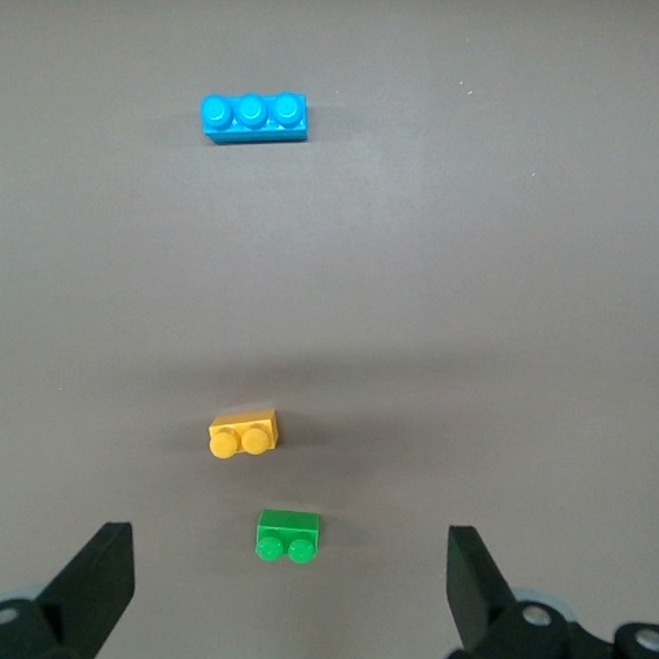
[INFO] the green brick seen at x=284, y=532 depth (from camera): 54.0 centimetres
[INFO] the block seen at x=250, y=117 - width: 4.3 centimetres
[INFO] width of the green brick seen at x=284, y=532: 4.4 centimetres
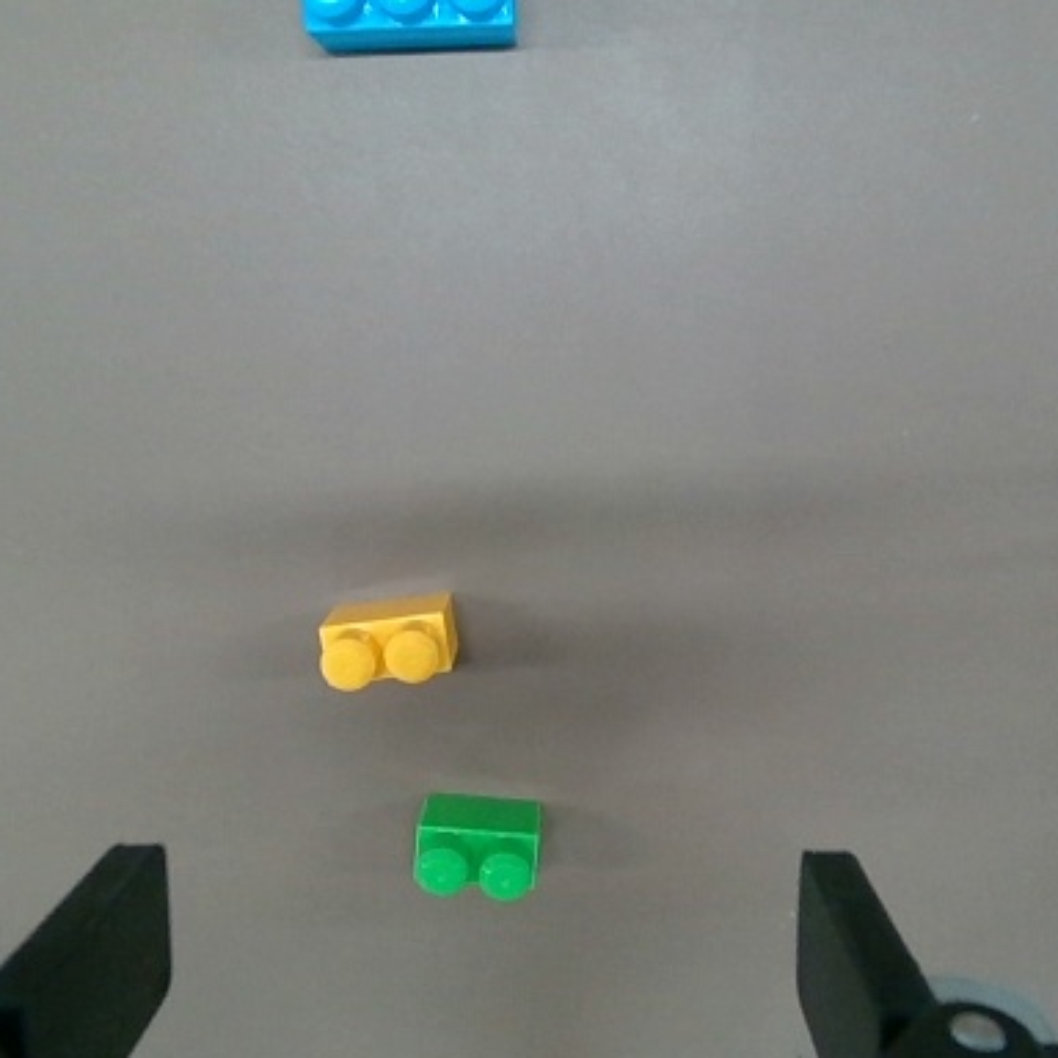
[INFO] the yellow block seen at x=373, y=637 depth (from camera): 52.4 centimetres
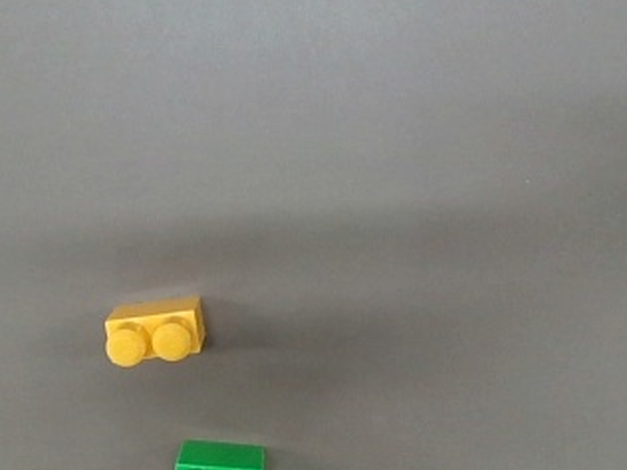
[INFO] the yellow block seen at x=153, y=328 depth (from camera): 52.8 centimetres
